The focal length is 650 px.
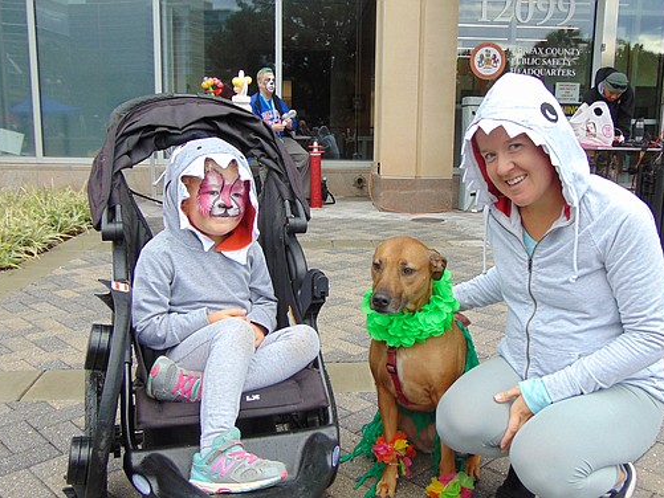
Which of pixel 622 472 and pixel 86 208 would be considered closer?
pixel 622 472

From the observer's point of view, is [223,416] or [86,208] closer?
[223,416]

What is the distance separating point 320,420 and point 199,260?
794 millimetres

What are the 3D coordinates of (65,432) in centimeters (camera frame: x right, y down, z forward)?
(-123, 85, 304)

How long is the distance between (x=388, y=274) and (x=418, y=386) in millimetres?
425

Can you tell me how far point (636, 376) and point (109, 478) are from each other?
207 centimetres

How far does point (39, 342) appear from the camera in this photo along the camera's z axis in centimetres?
421

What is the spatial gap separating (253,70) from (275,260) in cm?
835

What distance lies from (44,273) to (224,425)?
449 cm

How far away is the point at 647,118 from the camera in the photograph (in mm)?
10550

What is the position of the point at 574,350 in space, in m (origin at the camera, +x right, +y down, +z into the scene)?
(0.80, 0.34, 2.13)

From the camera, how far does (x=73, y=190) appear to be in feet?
33.0

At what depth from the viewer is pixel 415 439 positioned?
2668mm

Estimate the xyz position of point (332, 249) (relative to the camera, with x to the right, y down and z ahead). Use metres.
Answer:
(0.00, 0.01, 6.83)

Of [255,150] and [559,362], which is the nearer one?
[559,362]

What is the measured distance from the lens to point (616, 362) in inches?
78.4

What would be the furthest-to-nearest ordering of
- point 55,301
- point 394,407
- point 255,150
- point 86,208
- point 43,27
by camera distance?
point 43,27, point 86,208, point 55,301, point 255,150, point 394,407

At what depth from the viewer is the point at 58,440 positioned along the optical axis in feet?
9.77

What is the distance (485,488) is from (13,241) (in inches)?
225

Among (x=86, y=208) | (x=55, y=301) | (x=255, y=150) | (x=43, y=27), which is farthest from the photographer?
(x=43, y=27)

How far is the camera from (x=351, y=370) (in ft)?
12.2

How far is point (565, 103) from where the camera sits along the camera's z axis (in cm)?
1047

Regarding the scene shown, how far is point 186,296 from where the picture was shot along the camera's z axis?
8.47ft
